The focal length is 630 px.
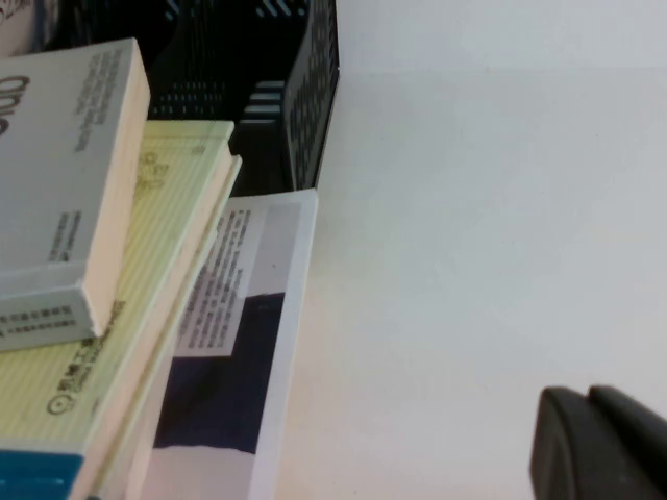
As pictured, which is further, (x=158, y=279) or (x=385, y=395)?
(x=385, y=395)

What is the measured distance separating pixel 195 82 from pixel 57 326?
0.293 metres

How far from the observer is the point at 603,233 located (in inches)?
15.82

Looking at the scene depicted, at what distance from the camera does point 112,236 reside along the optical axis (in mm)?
219

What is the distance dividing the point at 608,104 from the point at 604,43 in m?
0.081

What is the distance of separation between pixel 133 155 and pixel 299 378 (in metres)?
0.141

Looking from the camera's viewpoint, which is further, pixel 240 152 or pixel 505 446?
pixel 240 152

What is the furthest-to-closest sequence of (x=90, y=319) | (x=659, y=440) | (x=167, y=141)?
1. (x=167, y=141)
2. (x=90, y=319)
3. (x=659, y=440)

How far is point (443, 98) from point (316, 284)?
0.252m

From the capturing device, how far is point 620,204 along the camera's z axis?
1.387ft

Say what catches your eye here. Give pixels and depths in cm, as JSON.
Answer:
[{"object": "dark panel", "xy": [235, 386], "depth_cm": 26.7}]

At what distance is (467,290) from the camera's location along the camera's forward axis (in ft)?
1.219

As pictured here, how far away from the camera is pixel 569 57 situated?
577 mm

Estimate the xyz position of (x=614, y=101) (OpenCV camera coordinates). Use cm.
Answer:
(23.4, -13.4, 52.7)

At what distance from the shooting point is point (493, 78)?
1.874 feet

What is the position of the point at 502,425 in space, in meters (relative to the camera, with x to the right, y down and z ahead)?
(0.082, 0.077, 0.303)

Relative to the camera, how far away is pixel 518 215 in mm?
422

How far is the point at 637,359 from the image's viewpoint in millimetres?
327
